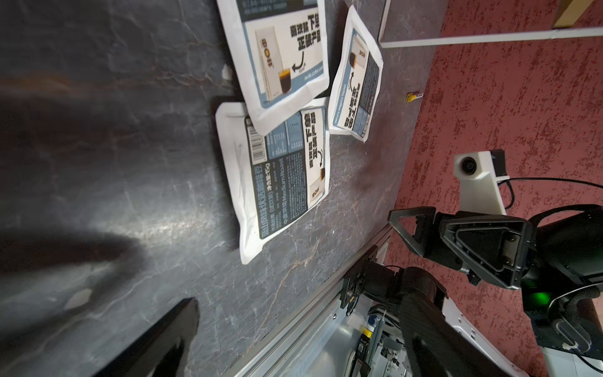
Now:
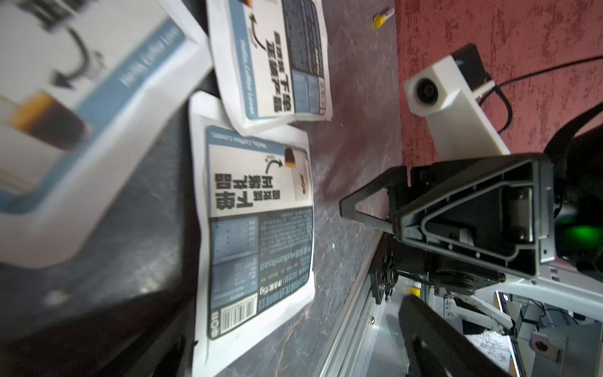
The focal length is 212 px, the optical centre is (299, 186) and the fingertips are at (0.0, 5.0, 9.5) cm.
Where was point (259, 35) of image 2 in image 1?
[352, 83]
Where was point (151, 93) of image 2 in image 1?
[306, 88]
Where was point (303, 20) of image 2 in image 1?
[372, 78]
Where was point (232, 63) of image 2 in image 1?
[337, 94]
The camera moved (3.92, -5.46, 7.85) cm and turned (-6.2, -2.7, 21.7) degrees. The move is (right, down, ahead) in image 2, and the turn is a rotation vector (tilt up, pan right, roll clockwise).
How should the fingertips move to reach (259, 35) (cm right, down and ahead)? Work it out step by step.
Match in image 1: (352, 83)
Lens distortion: small
Corrected for the turn = (352, 83) rotated by (6.2, 2.7, -21.7) degrees = (317, 37)
Shift in x = 317 - 259 = 58 px
Pixels from centre = 317 - 299 = 18 px
Depth = (focal length × move right - pixels from centre × move ahead) / shift = (212 × 3.92 - 18 × 7.85) / 58 = (831.04 - 141.3) / 58 = 689.74 / 58 = 11.9 cm
Right of the camera ≈ -2.2 cm
Down from the camera ≈ -8.0 cm
Offset = (right, down, depth) - fingertips = (-2.2, -8.0, 11.9) - (0.0, 5.0, 9.5) = (-2.2, -13.0, 2.4) cm
Between the fingers? no
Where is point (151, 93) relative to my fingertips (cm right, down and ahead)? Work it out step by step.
Match in image 1: (306, 88)
Lens distortion: small
Corrected for the turn = (306, 88) rotated by (6.2, 2.7, -21.7) degrees = (273, 62)
Shift in x = 273 - 151 = 122 px
Pixels from centre = 273 - 299 = -26 px
Depth = (focal length × move right - pixels from centre × move ahead) / shift = (212 × 3.92 - (-26) × 7.85) / 122 = (831.04 - (-204.1)) / 122 = 1035.14 / 122 = 8.5 cm
Right of the camera ≈ -5.9 cm
Down from the camera ≈ -3.5 cm
Offset = (right, down, depth) - fingertips = (-5.9, -3.5, 8.5) - (0.0, 5.0, 9.5) = (-5.9, -8.5, -1.0) cm
Between the fingers? no
